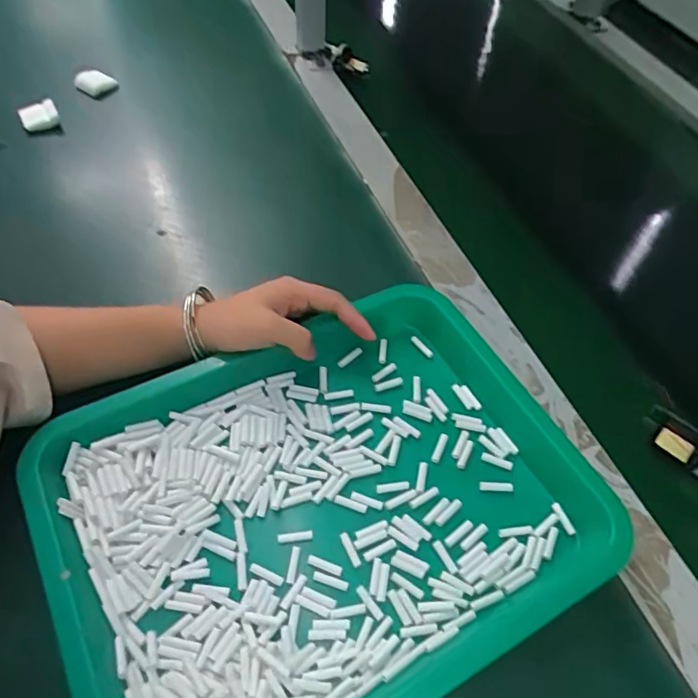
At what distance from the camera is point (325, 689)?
0.292 meters

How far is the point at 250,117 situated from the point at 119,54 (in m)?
0.427

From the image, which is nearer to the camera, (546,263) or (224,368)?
(224,368)

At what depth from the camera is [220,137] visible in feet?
3.119

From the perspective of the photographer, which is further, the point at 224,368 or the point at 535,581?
the point at 224,368

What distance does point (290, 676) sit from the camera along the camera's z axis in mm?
291

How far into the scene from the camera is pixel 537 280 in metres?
1.625

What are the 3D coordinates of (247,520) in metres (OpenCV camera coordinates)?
(-0.067, 0.113, 0.352)

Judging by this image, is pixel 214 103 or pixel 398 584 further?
pixel 214 103

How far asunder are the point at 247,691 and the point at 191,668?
3.4 centimetres

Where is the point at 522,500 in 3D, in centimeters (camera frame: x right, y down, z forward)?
(12.0, 10.6, 36.7)

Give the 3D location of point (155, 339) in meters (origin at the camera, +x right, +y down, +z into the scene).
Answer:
(-0.139, -0.006, 0.396)

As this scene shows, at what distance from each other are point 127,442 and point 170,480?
0.040m

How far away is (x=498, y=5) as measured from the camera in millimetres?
886

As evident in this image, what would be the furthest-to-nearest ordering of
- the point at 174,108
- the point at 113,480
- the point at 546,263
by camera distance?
the point at 546,263
the point at 174,108
the point at 113,480

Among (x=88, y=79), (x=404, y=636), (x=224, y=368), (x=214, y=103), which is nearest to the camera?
(x=404, y=636)

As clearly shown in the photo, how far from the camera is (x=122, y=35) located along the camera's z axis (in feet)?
3.462

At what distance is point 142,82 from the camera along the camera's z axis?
3.497ft

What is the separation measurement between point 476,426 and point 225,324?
0.650 ft

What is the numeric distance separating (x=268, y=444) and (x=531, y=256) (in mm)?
1343

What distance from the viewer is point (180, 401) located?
0.388m

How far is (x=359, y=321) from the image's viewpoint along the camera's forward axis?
405 mm

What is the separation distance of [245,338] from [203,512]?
0.406ft
